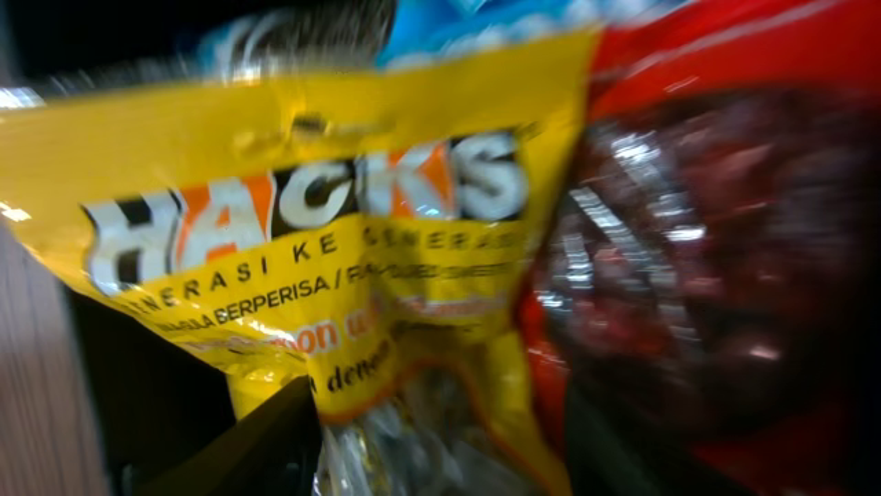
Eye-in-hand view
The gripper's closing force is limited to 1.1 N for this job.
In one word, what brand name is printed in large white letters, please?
Hacks
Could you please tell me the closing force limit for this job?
1.1 N
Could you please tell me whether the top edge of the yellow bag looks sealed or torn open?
The top edge of the yellow bag looks sealed.
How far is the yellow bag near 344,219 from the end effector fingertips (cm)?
4 centimeters.
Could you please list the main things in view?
Yellow bag, red packet, blue packaging, dark gripper fingers
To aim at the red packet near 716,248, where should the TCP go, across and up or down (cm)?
6 centimeters to the right, then 3 centimeters up.
